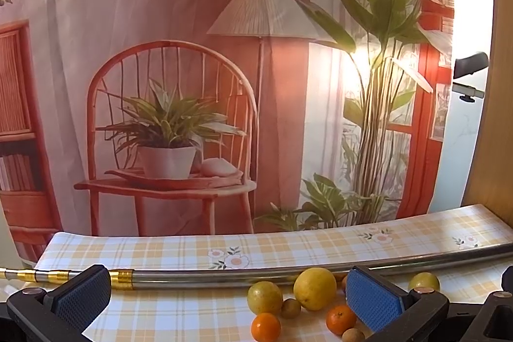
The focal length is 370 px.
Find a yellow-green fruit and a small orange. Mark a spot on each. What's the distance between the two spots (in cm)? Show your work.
Yellow-green fruit: at (313, 287), depth ~ 44.3 cm
Small orange: at (264, 329), depth ~ 40.4 cm
Offset in the image plane ~ 7.6 cm
Depth offset = 44.3 - 40.4 = 3.9 cm
Total distance = sqrt(offset in the image plane**2 + depth offset**2) = sqrt(7.6**2 + 3.9**2) = 8.5 cm
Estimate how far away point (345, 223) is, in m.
0.939
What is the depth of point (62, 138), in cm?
85.1
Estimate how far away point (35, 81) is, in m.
0.784
